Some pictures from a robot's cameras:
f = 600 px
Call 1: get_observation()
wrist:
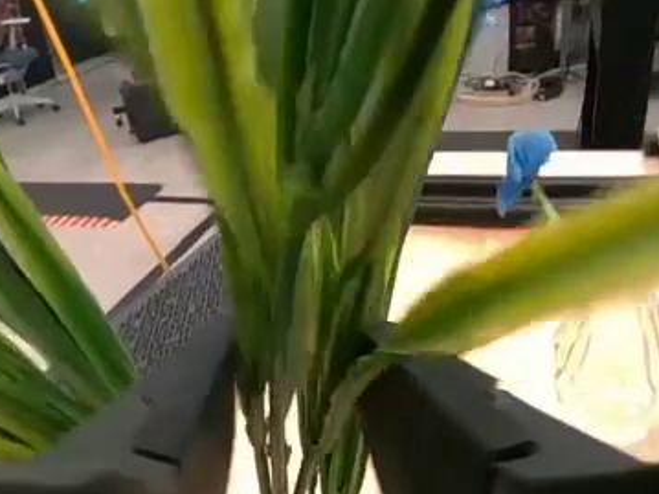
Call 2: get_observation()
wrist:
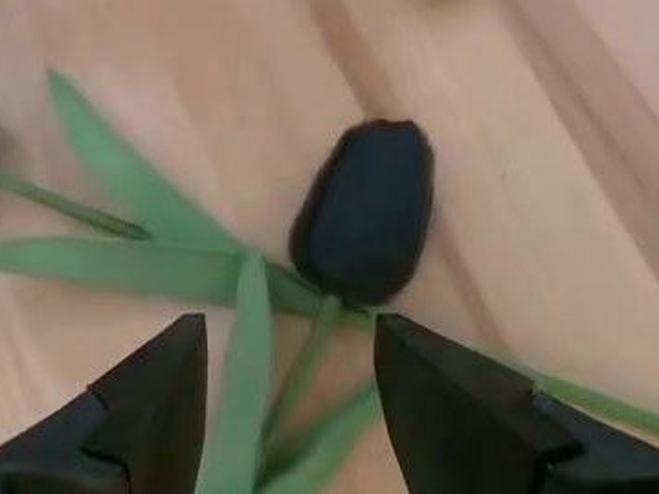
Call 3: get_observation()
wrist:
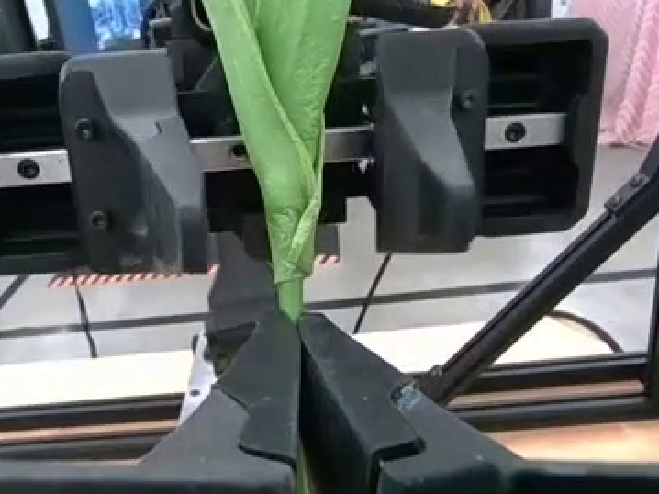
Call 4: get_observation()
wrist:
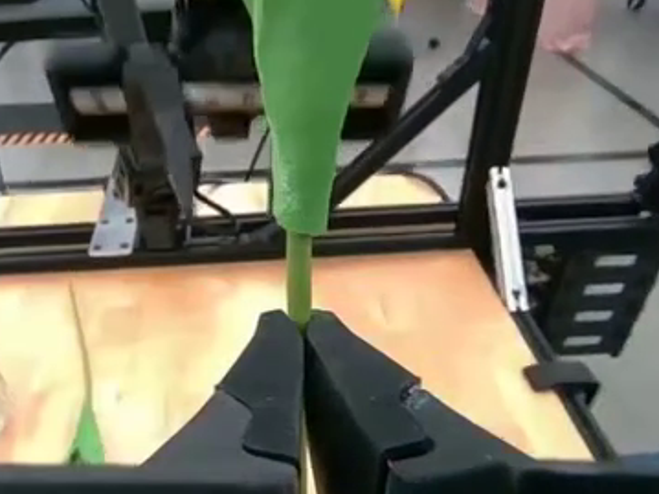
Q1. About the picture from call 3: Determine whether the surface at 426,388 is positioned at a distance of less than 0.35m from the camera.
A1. no

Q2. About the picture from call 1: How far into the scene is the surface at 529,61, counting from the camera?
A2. The surface at 529,61 is at a depth of 3.84m.

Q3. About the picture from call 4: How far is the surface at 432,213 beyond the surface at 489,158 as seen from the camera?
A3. Along the depth axis, the surface at 432,213 lies beyond the surface at 489,158 by 0.10m.

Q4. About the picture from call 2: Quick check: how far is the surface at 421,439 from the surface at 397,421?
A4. The distance of the surface at 421,439 from the surface at 397,421 is about 0.01m.

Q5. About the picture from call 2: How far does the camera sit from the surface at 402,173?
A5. The surface at 402,173 sits 0.14m from the camera.

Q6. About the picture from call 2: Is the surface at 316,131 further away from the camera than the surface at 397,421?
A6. yes

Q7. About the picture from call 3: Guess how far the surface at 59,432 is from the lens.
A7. The surface at 59,432 sits 0.61m from the camera.

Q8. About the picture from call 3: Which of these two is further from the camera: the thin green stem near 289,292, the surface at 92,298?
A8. Of the thin green stem near 289,292 and the surface at 92,298, the more remote from the camera is the surface at 92,298.

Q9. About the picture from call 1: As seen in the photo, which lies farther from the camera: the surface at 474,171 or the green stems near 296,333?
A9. When the surface at 474,171 and the green stems near 296,333 are compared by camera distance, the farther is the surface at 474,171.

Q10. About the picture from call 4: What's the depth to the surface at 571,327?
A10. The surface at 571,327 has a depth from the camera of 0.85m.

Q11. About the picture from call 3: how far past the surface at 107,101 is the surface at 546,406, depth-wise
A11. Depth-wise, the surface at 546,406 exceeds the surface at 107,101 by 0.45m.

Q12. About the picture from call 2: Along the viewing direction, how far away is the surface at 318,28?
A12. The z-distance from the camera to the surface at 318,28 is 0.17m.

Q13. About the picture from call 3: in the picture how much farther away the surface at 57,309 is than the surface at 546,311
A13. Compared with the surface at 546,311, the surface at 57,309 is farther from the lens by 2.15m.

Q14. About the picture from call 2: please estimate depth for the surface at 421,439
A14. Seen from the camera, the surface at 421,439 lies at a depth of 0.09m.

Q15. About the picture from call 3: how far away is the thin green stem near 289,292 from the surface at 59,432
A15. A string stretched from the surface at 59,432 to the thin green stem near 289,292 would measure 0.60m.

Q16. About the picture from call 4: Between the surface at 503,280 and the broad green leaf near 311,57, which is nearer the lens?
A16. The broad green leaf near 311,57 and the surface at 503,280 differ in depth, and the closer of them is the broad green leaf near 311,57.

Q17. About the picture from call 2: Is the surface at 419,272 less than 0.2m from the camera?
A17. yes

